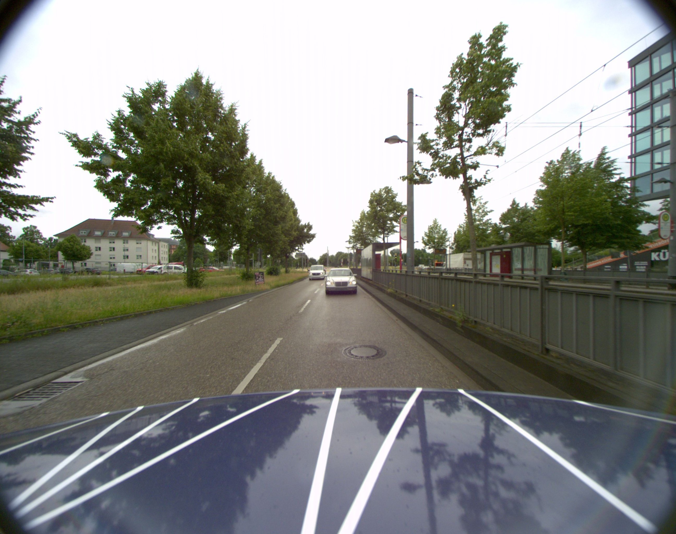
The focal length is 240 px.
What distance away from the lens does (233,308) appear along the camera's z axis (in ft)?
32.5

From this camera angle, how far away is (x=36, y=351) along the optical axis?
492 cm

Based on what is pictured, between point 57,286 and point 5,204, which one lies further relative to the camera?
point 57,286

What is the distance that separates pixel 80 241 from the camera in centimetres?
7072

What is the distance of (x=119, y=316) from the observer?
7446 mm

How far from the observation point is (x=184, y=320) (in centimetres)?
771

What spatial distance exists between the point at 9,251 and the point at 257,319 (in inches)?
5096

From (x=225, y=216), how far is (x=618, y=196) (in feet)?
111

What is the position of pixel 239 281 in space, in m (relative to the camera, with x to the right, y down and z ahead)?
(-9.75, 1.18, 23.28)

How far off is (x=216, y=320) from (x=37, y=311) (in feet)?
17.9

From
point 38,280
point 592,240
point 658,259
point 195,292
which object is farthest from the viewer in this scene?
point 658,259

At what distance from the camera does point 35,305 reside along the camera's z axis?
25.4ft

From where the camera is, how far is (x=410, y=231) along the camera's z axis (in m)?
9.74

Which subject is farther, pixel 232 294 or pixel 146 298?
pixel 232 294

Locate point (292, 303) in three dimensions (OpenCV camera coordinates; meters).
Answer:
(-2.19, 1.56, 11.12)

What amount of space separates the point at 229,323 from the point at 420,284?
591 cm

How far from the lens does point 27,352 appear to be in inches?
189

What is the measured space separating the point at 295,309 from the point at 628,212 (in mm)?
31413

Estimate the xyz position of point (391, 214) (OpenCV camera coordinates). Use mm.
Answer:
(3352, -3544, 15193)

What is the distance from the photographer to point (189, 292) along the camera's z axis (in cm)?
1396

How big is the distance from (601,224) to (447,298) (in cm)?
3240

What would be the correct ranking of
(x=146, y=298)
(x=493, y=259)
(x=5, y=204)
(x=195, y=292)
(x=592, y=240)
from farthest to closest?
(x=592, y=240)
(x=493, y=259)
(x=195, y=292)
(x=146, y=298)
(x=5, y=204)

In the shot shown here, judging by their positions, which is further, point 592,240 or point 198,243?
point 592,240
